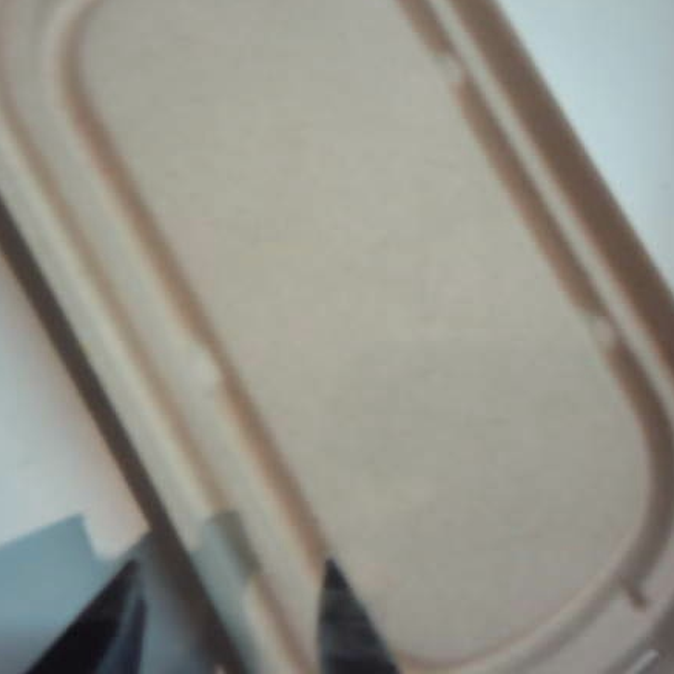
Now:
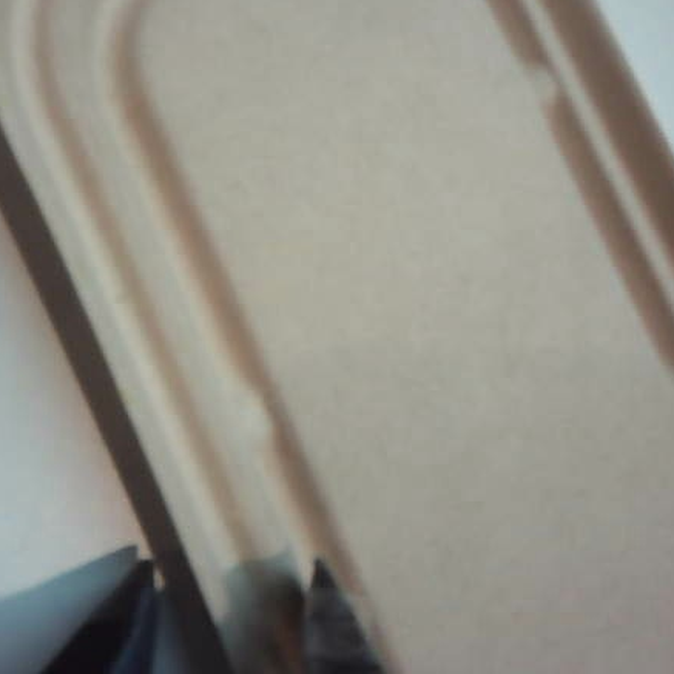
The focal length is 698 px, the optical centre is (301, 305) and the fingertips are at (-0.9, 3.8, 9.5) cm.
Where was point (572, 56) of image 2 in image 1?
[476, 41]
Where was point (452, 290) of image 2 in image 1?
[377, 249]
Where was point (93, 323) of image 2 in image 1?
[57, 294]
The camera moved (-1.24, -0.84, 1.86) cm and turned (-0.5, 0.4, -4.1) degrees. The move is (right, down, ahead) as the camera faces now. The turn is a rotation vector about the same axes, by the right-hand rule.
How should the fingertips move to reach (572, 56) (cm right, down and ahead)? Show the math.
Same point in image 1: (476, 41)
Lens distortion: small
Without the rotation = (476, 41) rotated by (0.5, -0.4, 4.1) degrees = (490, 48)
Disparity in x = 490 - 572 = -82 px
Pixels from centre = 490 - 301 = 189 px
Depth = (focal length × move right - pixels from centre × move ahead) / disparity = (698 × (-1.24) - 189 × 1.86) / (-82) = (-865.52 - 351.54) / (-82) = -1217.06 / (-82) = 14.8 cm
Right of the camera = (x - centre x) × depth / focal length = (572 - 301) × 14.8 / 698 = 5.7 cm
Down from the camera = (y - centre y) × depth / focal length = (56 - 305) × 14.8 / 698 = -5.3 cm
From the fingertips = (right, down, depth) - fingertips = (5.7, -5.3, 14.8) - (-0.9, 3.8, 9.5) = (6.6, -9.1, 5.3) cm
Would the fingertips close on that exact spot? no
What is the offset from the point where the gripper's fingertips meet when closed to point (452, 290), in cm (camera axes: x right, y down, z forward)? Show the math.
Same point in image 1: (377, 249)
Lens distortion: small
Without the rotation = (377, 249) rotated by (0.5, -0.4, 4.1) degrees = (376, 248)
Disparity in x = 376 - 452 = -76 px
Pixels from centre = 376 - 301 = 75 px
Depth = (focal length × move right - pixels from centre × move ahead) / disparity = (698 × (-1.24) - 75 × 1.86) / (-76) = (-865.52 - 139.5) / (-76) = -1005.02 / (-76) = 13.2 cm
Right of the camera = (x - centre x) × depth / focal length = (452 - 301) × 13.2 / 698 = 2.9 cm
Down from the camera = (y - centre y) × depth / focal length = (290 - 305) × 13.2 / 698 = -0.3 cm
From the fingertips = (right, down, depth) - fingertips = (2.9, -0.3, 13.2) - (-0.9, 3.8, 9.5) = (3.8, -4.1, 3.7) cm
Would the fingertips close on that exact spot? no
